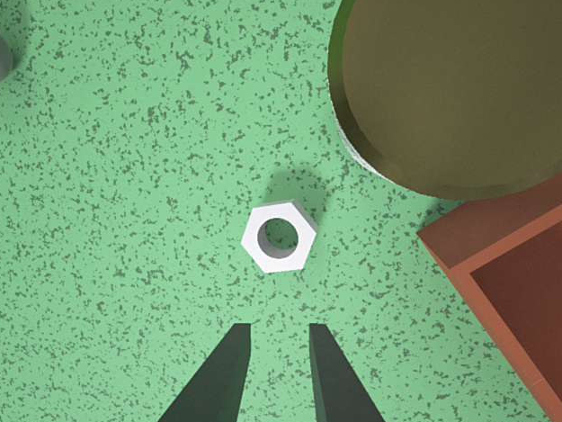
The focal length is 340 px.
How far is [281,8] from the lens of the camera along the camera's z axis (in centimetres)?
19.2

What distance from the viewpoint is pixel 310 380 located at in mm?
224

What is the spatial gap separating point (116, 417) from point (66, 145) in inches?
8.17

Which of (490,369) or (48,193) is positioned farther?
(48,193)

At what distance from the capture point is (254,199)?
21.2 cm

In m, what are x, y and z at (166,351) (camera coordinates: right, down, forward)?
(-0.082, 0.101, 0.242)

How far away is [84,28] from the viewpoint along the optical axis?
0.706 ft

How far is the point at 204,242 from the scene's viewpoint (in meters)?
0.223

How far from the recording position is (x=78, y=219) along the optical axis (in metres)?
0.238

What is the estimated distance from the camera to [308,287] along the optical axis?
8.45 inches

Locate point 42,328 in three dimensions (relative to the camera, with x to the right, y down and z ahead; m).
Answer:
(-0.183, 0.091, 0.259)

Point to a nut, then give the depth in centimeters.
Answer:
(271, 253), 20.1 centimeters

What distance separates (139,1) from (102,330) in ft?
0.740

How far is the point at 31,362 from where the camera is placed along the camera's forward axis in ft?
0.874

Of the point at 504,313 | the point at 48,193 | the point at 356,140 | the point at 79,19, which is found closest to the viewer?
the point at 356,140

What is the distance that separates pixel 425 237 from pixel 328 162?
0.068 metres

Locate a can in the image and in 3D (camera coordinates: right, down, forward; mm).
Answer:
[453, 91], at (43, -30, 84)

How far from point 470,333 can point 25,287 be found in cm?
31.3

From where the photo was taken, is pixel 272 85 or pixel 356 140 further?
pixel 272 85
